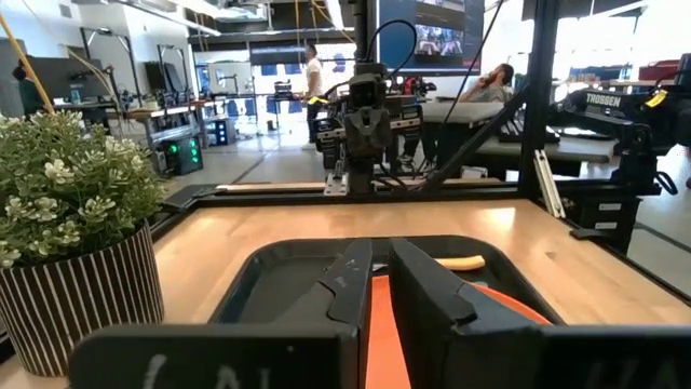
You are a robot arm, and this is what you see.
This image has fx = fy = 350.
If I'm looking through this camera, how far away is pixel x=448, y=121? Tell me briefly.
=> Pixel x=448, y=121 lies at roughly 1.013 metres from the camera.
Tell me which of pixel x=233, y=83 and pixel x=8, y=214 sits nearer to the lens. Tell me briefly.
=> Between pixel x=233, y=83 and pixel x=8, y=214, the lens is nearest to pixel x=8, y=214.
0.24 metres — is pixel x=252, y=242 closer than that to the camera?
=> No
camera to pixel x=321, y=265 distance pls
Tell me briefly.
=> From where the picture was taken, pixel x=321, y=265 is about 0.505 metres away.
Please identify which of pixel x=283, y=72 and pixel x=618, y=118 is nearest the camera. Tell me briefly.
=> Between pixel x=283, y=72 and pixel x=618, y=118, the one closer to the camera is pixel x=618, y=118.
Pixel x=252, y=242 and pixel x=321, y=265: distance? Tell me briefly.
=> As the crow flies, pixel x=252, y=242 to pixel x=321, y=265 is 0.151 metres.
